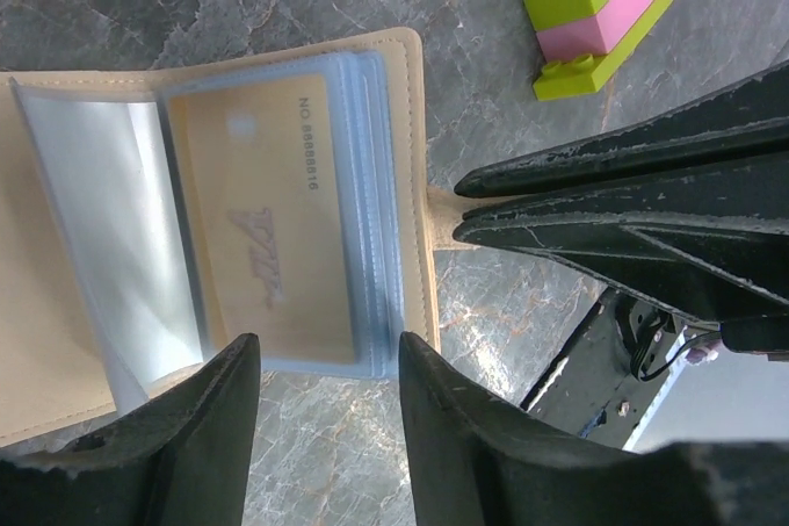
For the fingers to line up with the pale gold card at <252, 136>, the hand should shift 2.0cm to the left.
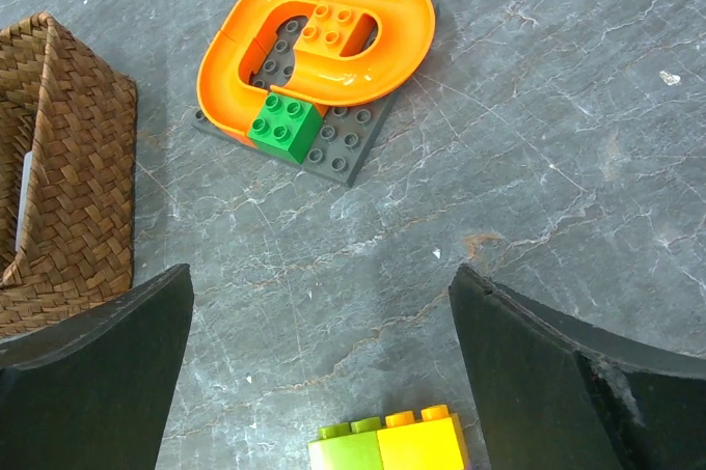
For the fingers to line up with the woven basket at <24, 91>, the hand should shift 24.0cm to the left.
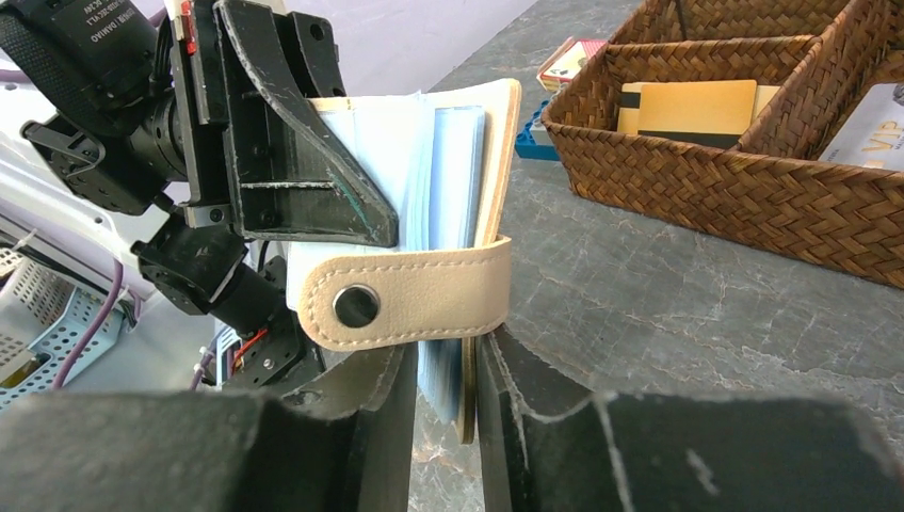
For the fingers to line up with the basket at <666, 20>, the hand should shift 19.0cm to the right.
